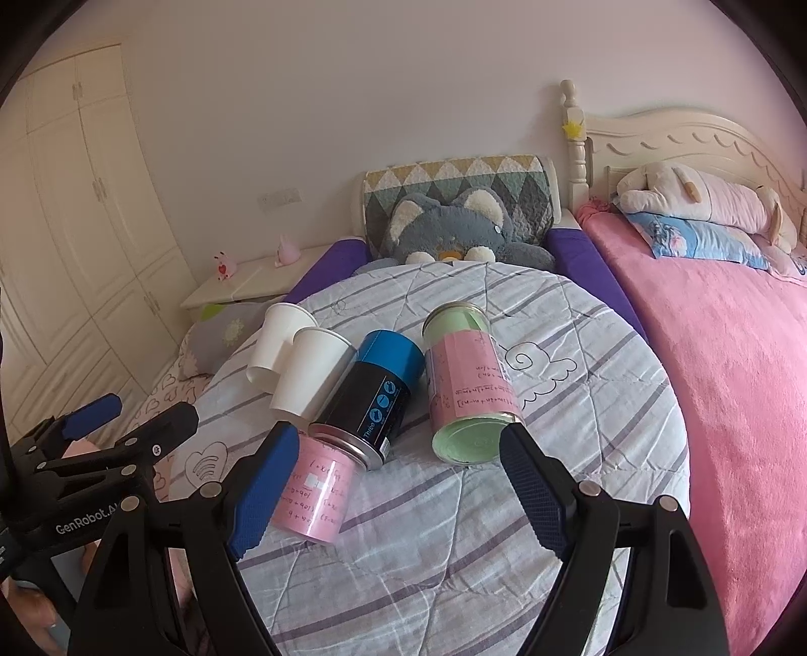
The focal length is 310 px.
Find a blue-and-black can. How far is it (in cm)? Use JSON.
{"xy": [362, 415], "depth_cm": 21.6}
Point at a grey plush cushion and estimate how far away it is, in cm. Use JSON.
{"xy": [222, 329], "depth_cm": 110.0}
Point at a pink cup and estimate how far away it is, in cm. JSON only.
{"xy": [312, 506], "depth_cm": 17.3}
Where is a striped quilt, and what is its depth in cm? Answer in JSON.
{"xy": [435, 565], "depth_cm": 16.6}
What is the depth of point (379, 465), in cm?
22.3
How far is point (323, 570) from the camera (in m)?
0.175
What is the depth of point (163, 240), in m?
1.497
